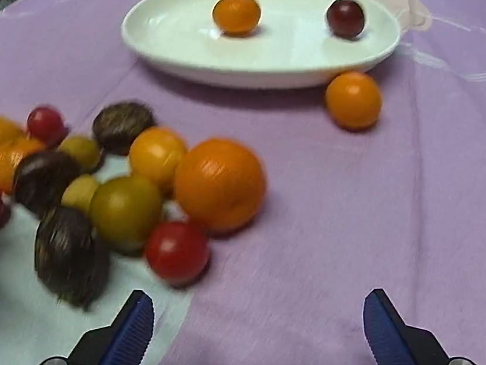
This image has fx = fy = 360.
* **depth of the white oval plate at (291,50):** 29.7 centimeters
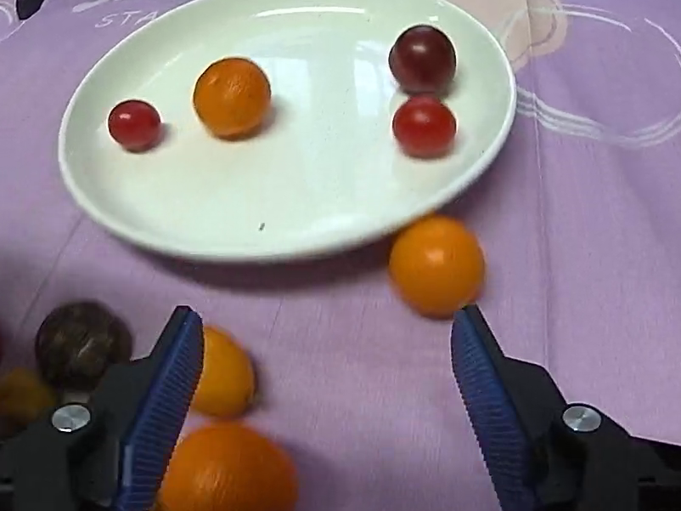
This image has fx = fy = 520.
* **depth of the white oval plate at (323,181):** 26.1 centimeters
